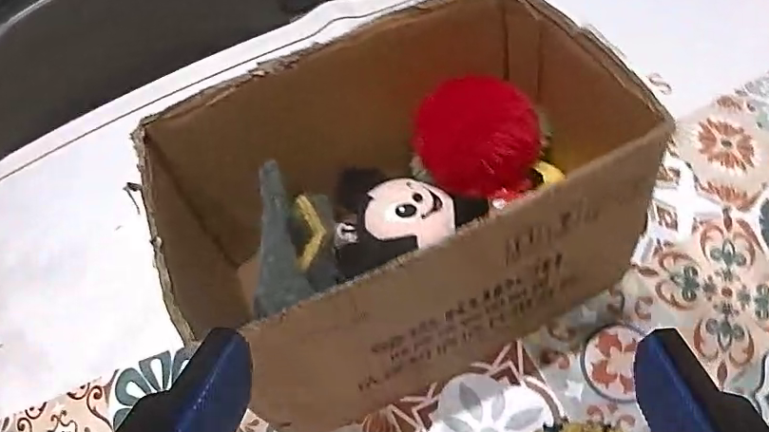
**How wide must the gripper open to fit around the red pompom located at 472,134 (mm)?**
My estimate is 81 mm.

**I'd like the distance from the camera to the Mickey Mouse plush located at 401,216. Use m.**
0.335 m or so.

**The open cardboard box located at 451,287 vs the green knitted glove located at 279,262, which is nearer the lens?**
Going with the open cardboard box.

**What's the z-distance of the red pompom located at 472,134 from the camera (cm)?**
Somewhere near 34.0 cm.

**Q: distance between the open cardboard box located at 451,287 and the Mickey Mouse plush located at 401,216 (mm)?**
Close to 95 mm.

